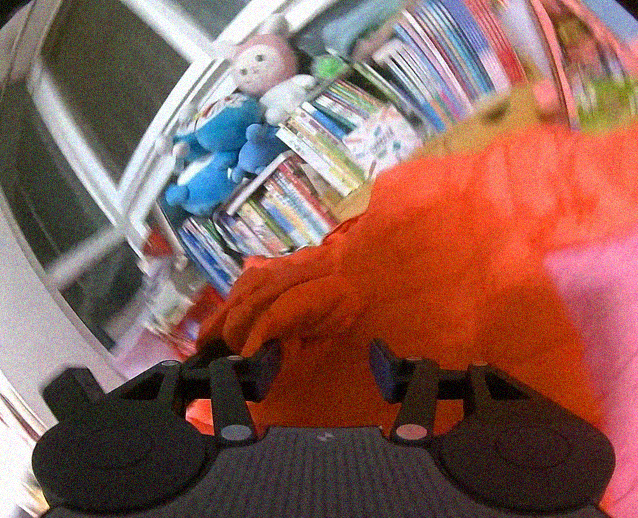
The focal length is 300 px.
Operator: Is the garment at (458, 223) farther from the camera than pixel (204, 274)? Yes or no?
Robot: No.
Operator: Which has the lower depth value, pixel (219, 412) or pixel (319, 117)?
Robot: Pixel (219, 412).
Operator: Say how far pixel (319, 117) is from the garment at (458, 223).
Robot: 41.3 centimeters.
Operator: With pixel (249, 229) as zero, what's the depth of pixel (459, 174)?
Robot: -38.4 centimeters.
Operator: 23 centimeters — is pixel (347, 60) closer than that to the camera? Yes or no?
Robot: No.
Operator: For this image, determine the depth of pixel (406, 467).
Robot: 4.6 centimeters.
